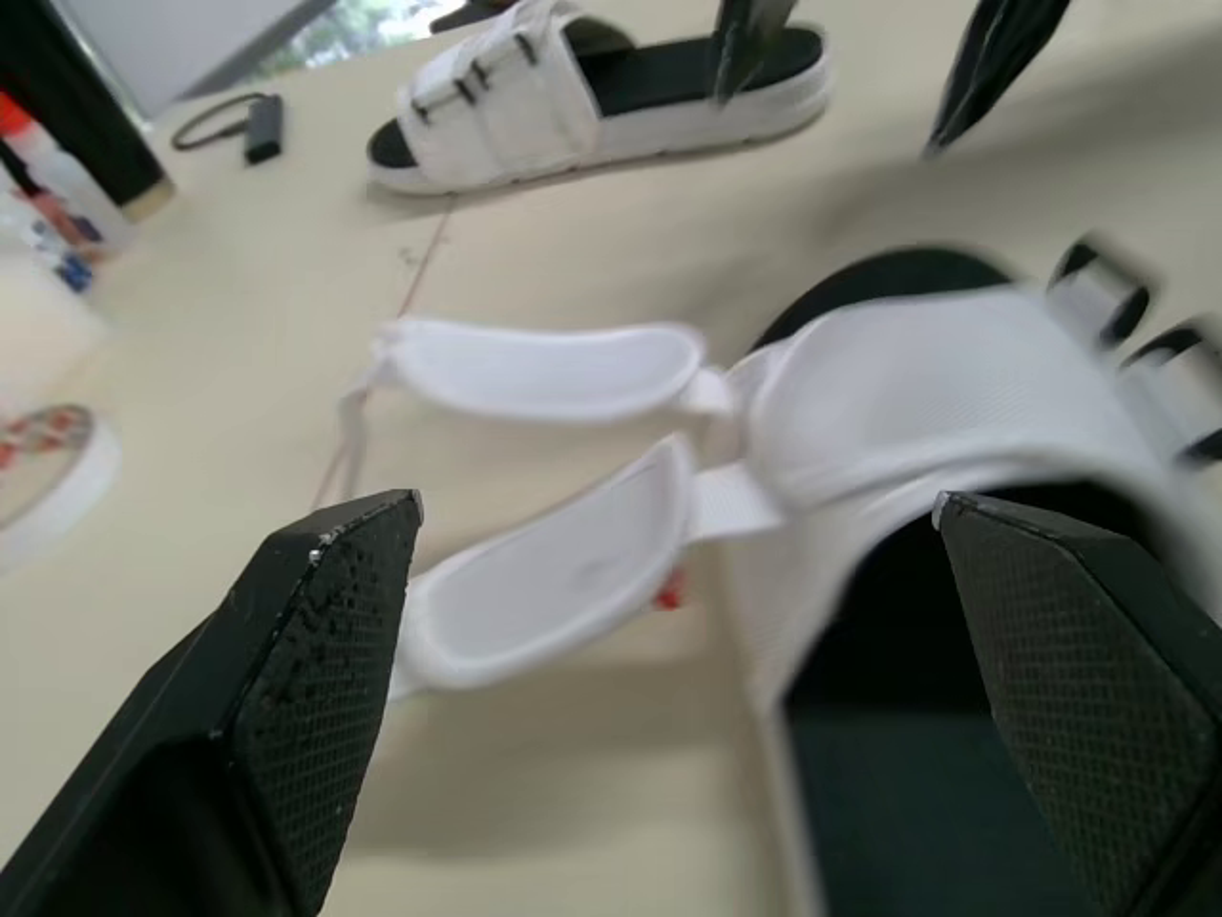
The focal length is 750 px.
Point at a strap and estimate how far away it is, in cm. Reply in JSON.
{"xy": [503, 106], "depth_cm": 36.6}
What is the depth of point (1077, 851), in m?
0.070
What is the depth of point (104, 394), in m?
0.371
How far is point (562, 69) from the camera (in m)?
0.353
